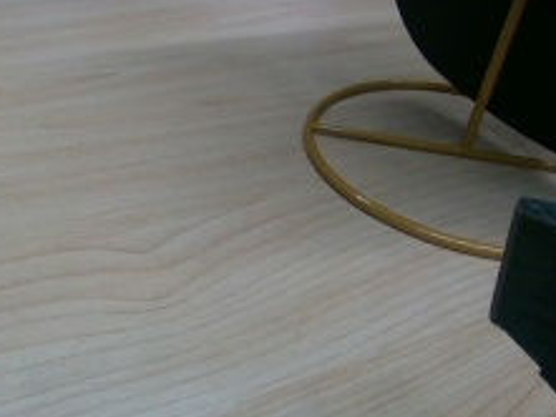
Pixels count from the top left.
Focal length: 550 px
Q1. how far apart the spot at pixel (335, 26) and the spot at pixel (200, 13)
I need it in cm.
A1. Approximately 11 cm.

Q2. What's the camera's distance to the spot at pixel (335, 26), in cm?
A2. About 44 cm.

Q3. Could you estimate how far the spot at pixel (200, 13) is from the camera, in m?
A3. 0.43 m, roughly.

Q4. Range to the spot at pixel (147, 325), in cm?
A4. Close to 18 cm.

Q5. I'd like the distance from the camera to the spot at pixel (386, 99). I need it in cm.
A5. The camera is 35 cm from the spot at pixel (386, 99).

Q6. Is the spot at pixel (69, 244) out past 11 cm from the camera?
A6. Yes

